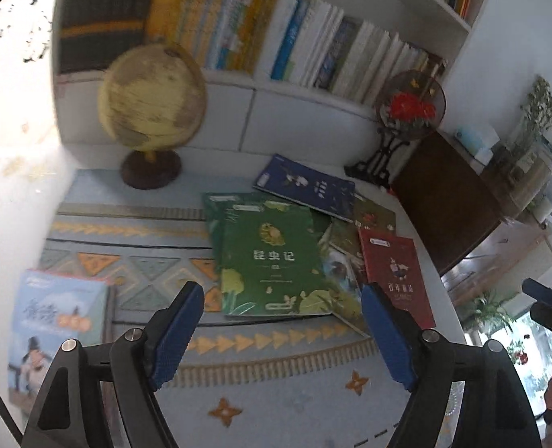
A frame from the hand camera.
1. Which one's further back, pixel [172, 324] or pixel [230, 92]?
pixel [230, 92]
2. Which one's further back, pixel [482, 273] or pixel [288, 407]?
pixel [482, 273]
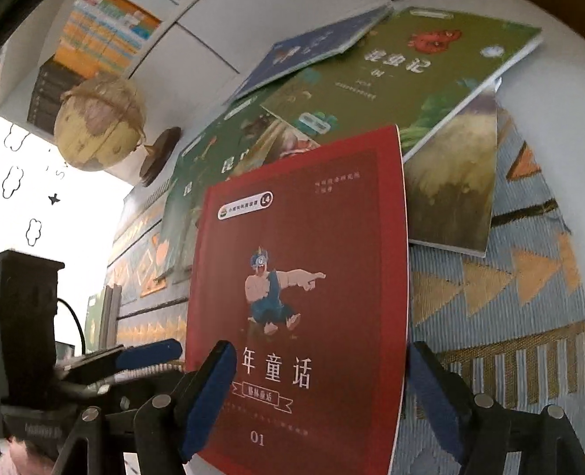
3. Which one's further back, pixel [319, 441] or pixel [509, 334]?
pixel [319, 441]
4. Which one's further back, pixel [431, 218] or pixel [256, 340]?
pixel [256, 340]
